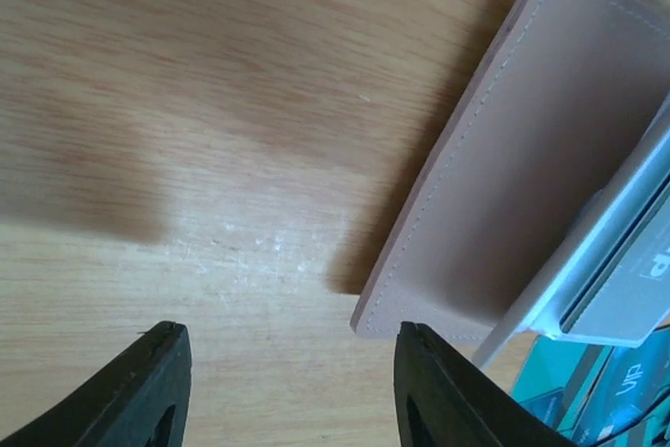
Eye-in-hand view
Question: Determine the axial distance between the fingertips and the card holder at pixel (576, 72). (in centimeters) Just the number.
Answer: 5.3

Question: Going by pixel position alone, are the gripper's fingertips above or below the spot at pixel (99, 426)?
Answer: Above.

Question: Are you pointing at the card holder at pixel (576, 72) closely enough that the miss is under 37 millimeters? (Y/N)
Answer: N.

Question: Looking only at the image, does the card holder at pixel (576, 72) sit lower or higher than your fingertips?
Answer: Higher.

